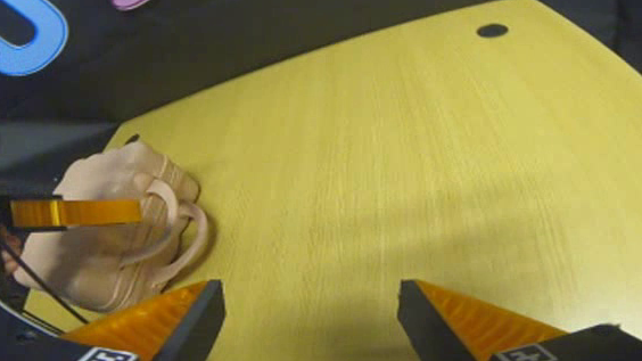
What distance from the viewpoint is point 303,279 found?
366 millimetres

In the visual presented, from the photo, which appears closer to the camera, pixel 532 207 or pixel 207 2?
pixel 532 207

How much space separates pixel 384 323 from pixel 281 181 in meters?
0.265

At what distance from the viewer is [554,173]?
1.027 feet

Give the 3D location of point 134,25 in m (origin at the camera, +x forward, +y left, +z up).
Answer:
(0.551, 0.373, 0.357)

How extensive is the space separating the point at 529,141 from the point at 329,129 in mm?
292

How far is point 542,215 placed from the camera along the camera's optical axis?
0.294 meters

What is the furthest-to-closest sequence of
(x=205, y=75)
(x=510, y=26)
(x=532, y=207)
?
(x=205, y=75)
(x=510, y=26)
(x=532, y=207)

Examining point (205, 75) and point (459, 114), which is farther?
point (205, 75)

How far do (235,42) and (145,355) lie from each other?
703 millimetres

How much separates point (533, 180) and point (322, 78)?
1.424 feet

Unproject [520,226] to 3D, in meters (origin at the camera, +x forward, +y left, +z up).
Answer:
(0.299, -0.202, -0.053)

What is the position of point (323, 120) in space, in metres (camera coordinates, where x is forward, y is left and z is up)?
(0.535, -0.005, 0.107)

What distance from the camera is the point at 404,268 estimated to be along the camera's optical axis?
1.079 ft

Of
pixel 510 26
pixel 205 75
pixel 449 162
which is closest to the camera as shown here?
pixel 449 162

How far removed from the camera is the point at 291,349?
314 mm

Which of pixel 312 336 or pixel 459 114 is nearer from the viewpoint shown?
pixel 312 336

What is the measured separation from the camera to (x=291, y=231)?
0.417 meters

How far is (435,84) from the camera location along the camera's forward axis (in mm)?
482

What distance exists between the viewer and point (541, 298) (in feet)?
0.803

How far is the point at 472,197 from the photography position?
34.5 cm

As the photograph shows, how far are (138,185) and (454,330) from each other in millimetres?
412

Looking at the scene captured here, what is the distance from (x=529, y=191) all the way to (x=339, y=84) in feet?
1.262
